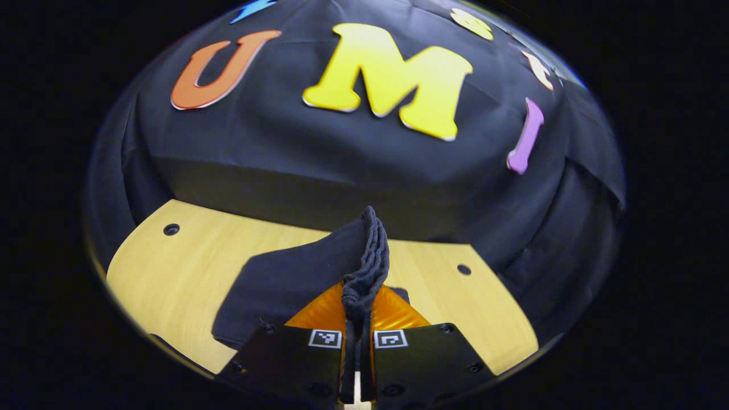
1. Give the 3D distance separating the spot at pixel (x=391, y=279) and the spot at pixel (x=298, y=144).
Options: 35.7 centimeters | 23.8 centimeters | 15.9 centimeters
35.7 centimeters
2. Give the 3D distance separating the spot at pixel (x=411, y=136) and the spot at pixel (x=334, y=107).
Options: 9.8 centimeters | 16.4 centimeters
16.4 centimeters
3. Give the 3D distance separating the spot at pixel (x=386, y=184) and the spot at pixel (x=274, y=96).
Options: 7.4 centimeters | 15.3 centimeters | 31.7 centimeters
31.7 centimeters
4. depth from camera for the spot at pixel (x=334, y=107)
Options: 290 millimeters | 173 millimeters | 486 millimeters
290 millimeters
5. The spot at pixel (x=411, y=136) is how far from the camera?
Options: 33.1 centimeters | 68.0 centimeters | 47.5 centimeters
33.1 centimeters
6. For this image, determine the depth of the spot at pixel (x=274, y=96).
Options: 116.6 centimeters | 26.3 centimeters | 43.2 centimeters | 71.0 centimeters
26.3 centimeters
